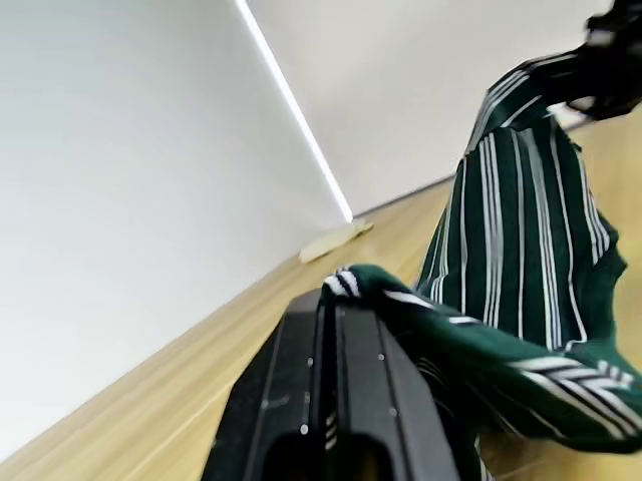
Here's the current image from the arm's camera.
Question: Point (302, 360) — depth?
Answer: 6.5 centimeters

Question: Say the depth of point (18, 459).
Answer: 47.9 centimeters

Question: Is it more than 100 centimeters from the camera to point (42, 391)?
Answer: Nope

Question: Checking: how far is point (548, 359) from my camera right now?
Answer: 8.7 centimeters

Question: How far is point (316, 334) from point (216, 227)?
Answer: 78.5 centimeters

Question: What distance separates point (302, 360) from point (604, 20)?
Answer: 29.0 centimeters

